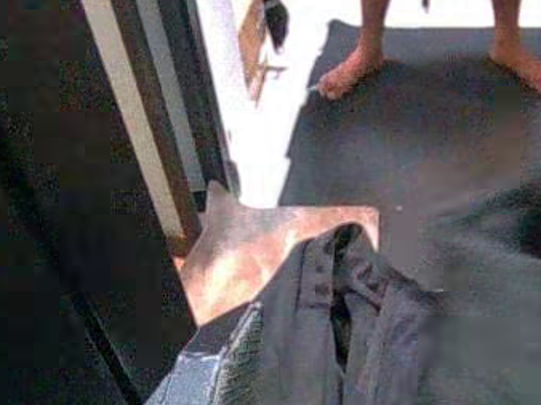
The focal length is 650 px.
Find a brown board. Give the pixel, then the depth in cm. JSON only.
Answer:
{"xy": [250, 256], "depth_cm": 112.6}

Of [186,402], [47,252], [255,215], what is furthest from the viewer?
[255,215]

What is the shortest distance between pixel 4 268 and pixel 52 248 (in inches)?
1.53

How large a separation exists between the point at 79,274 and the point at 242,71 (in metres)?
1.042

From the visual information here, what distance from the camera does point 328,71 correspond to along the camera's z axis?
1.597 meters

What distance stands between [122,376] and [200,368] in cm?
29.5

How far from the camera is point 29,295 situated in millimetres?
275

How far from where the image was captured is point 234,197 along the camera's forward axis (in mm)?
1246

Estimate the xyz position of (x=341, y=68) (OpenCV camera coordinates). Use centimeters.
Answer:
(16.4, -30.8, 151.4)

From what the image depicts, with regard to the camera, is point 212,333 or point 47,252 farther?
point 47,252

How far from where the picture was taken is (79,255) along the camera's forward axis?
0.316 metres

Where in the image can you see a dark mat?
(444, 120)

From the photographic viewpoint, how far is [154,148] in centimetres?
104.8

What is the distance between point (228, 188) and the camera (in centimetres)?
123.1

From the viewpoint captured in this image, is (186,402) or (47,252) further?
(47,252)

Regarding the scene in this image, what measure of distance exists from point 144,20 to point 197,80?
0.461 feet

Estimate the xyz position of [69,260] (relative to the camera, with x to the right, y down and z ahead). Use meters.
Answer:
(-0.093, 0.027, 0.309)

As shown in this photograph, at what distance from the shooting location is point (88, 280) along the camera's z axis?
12.80 inches

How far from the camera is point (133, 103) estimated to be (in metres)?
1.010
